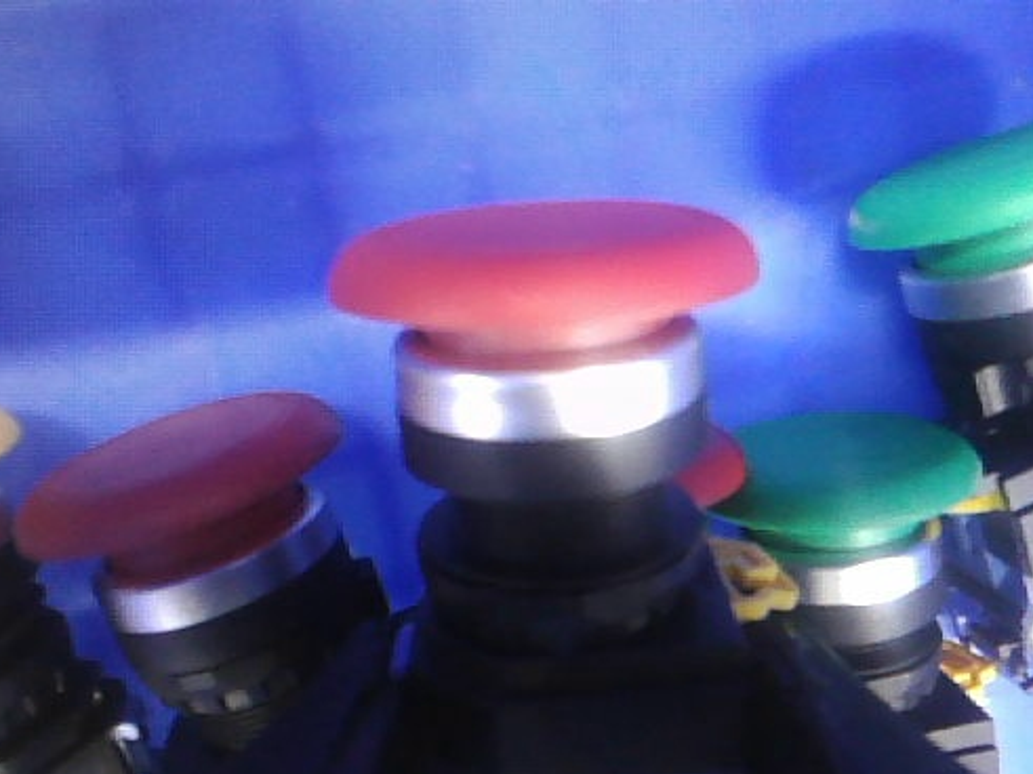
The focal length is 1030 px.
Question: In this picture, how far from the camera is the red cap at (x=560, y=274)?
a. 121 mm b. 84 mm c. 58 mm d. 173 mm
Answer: b. 84 mm

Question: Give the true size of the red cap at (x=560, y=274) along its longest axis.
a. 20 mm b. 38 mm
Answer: b. 38 mm

